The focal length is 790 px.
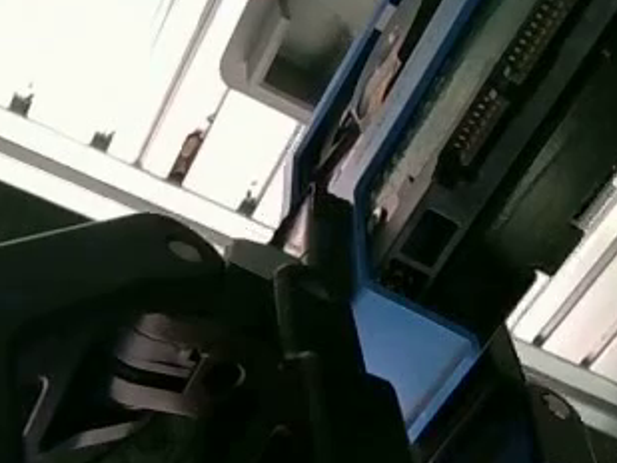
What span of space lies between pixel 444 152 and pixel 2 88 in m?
0.305

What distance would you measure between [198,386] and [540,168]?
0.062 metres

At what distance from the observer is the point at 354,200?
0.510 feet

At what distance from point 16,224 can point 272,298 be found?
127.4cm

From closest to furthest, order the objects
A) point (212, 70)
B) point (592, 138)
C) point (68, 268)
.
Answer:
1. point (68, 268)
2. point (592, 138)
3. point (212, 70)

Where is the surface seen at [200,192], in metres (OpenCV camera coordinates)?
(-0.055, -0.019, 0.417)

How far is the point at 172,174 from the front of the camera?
0.413 meters

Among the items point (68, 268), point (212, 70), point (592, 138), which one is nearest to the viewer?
point (68, 268)

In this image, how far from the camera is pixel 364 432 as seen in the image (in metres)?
0.089

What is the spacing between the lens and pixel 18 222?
130.6 centimetres

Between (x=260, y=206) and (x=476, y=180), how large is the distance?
298 mm

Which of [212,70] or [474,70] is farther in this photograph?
[212,70]

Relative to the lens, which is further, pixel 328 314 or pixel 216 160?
pixel 216 160

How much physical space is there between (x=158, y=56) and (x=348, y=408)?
317 millimetres

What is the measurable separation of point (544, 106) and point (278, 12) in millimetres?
239

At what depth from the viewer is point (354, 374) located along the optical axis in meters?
0.099

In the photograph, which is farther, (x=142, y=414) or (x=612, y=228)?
(x=612, y=228)

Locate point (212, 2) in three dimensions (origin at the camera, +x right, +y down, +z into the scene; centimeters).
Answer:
(-4.3, -10.3, 37.4)

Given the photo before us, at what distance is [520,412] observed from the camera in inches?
4.81

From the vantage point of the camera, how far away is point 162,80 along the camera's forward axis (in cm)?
38.8

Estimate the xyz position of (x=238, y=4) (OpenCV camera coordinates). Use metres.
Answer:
(-0.031, -0.102, 0.374)

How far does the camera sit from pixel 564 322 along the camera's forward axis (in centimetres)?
47.5

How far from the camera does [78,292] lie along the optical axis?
9.5 centimetres
